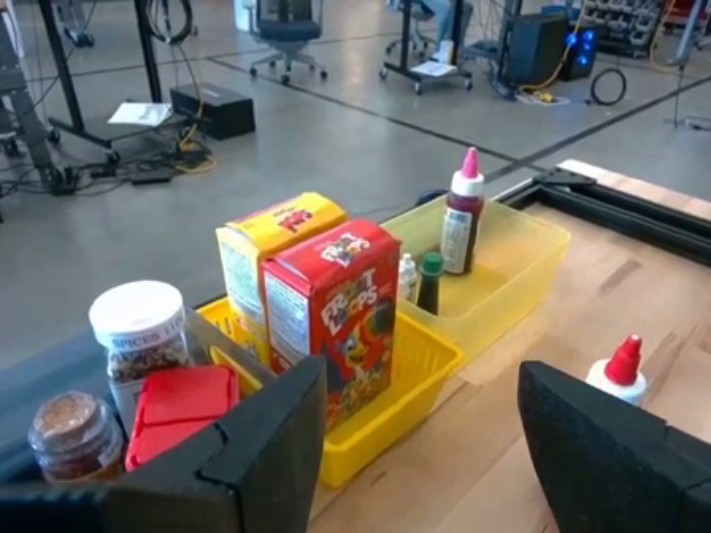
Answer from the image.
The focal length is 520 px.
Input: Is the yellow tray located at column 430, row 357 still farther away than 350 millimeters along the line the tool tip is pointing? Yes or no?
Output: No.
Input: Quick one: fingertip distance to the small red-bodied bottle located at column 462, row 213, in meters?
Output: ~0.369 meters.
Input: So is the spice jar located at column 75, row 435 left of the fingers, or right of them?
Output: Left.
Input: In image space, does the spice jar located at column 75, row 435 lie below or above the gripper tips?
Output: Below.
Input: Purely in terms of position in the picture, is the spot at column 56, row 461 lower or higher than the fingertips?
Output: Lower.
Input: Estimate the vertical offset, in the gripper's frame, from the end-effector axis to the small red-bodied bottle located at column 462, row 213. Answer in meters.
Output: Down: 0.037 meters.
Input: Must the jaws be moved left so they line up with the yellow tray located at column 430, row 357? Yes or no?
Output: No.
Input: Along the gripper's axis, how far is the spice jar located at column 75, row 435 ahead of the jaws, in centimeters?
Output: ~11.7 centimeters.
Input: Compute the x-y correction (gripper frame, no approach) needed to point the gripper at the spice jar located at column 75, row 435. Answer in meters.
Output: Left: 0.161 meters, then down: 0.099 meters.
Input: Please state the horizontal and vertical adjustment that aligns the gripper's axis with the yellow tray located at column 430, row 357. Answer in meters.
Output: Right: 0.024 meters, then down: 0.102 meters.
